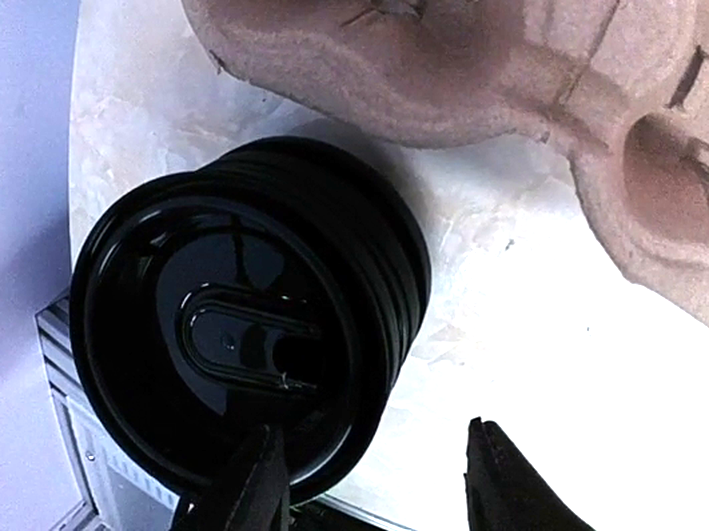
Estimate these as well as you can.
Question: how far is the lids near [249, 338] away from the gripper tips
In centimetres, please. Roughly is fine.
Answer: 4 cm

